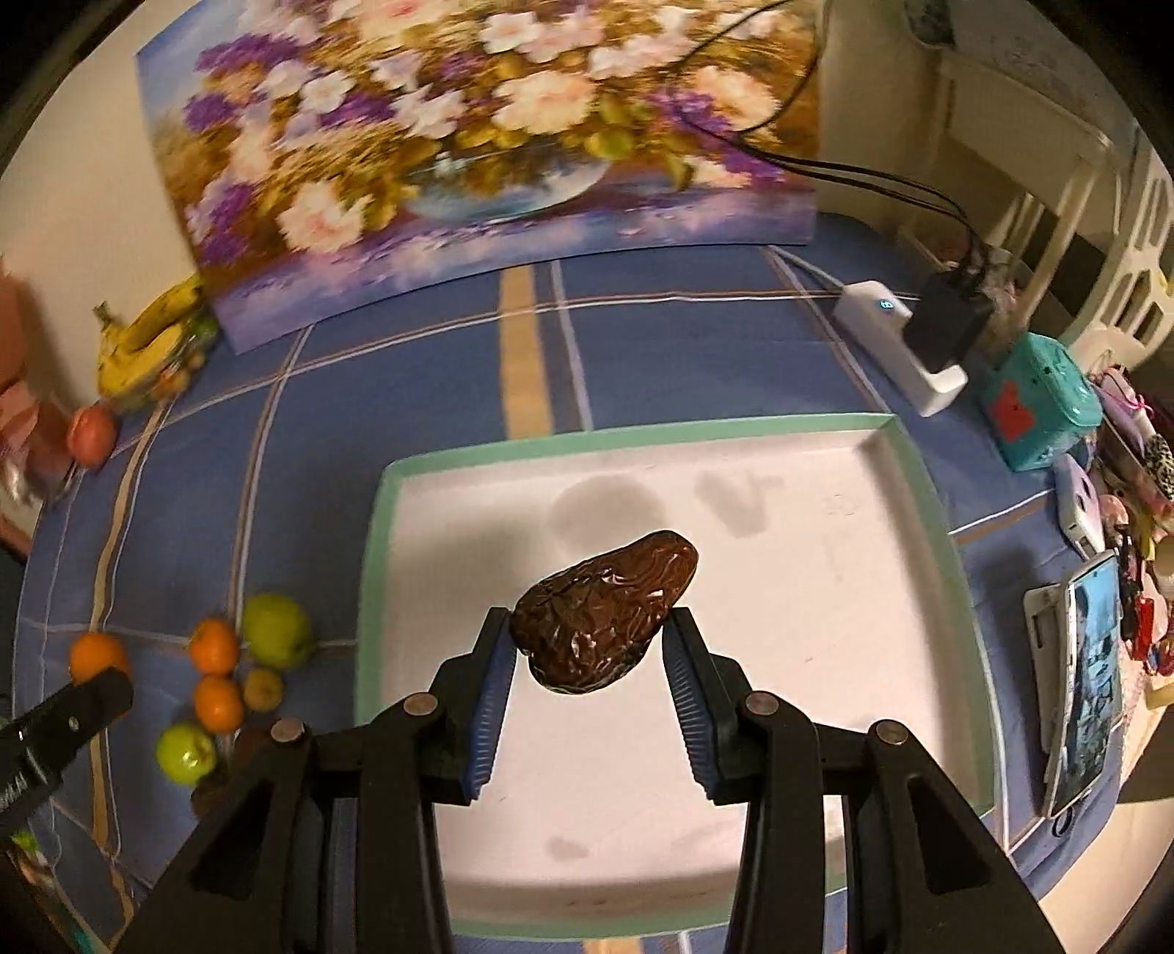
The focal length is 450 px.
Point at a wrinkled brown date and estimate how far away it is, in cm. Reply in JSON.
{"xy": [585, 624], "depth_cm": 10.3}
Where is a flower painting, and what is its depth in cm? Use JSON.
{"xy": [348, 153], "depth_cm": 23.2}
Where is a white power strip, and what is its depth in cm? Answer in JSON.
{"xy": [874, 316], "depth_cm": 25.6}
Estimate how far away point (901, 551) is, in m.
0.20
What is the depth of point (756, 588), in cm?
20.1
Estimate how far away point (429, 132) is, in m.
0.24
